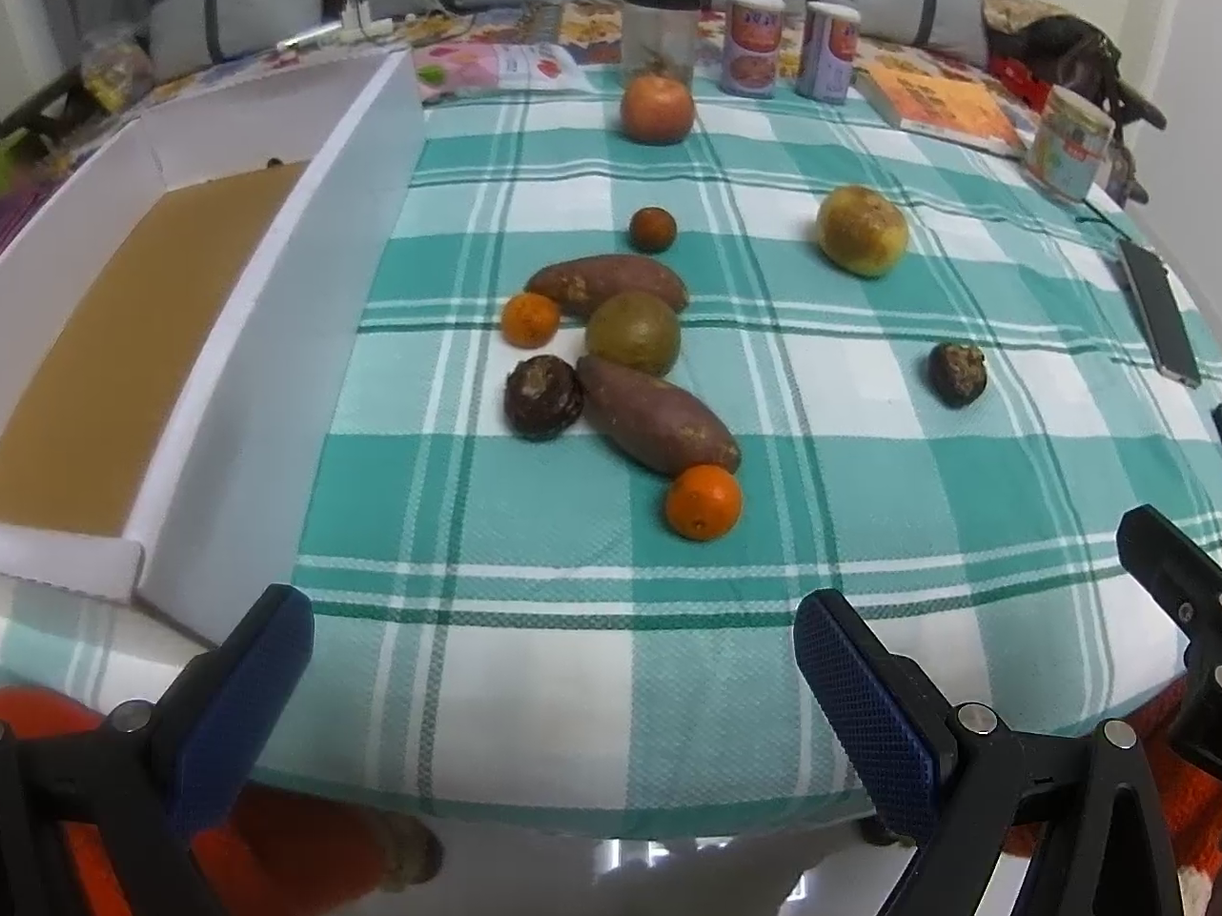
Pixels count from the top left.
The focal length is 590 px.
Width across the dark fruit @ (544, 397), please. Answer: Approximately 3.8 centimetres
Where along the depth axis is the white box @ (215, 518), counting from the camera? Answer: Approximately 18.8 centimetres
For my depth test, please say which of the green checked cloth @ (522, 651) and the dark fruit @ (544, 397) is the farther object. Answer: The dark fruit
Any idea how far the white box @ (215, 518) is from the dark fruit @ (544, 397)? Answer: Approximately 15.7 centimetres
